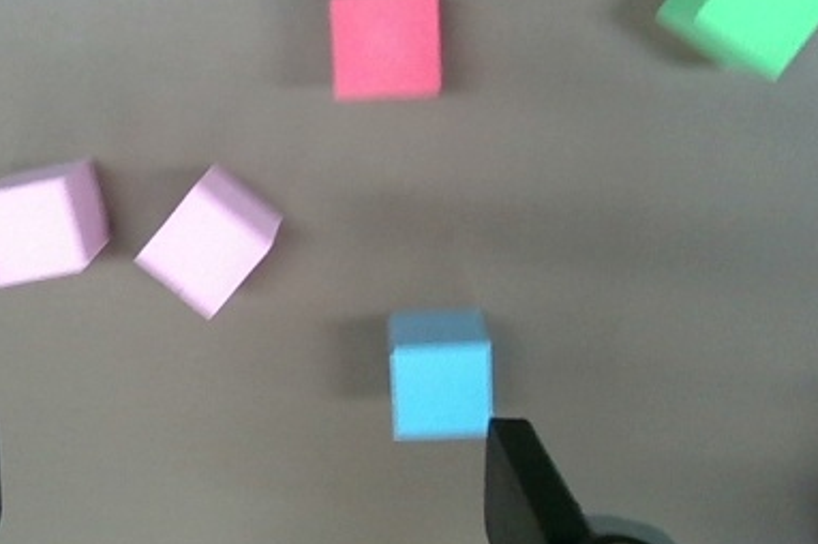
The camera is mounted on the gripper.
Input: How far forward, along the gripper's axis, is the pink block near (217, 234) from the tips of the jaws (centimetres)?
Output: Looks like 34.5 cm.
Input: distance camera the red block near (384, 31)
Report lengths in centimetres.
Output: About 48.2 cm from the camera.
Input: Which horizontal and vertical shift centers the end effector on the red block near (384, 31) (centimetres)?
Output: 6.2 cm to the right and 10.4 cm up, then it's aligned.
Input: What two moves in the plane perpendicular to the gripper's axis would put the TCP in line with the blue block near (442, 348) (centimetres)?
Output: The sideways and vertical offset from the gripper's axis to the blue block near (442, 348) is 10.2 cm to the right and 9.0 cm down.
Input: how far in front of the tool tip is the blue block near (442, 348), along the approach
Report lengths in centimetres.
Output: About 34.6 cm, forward only.
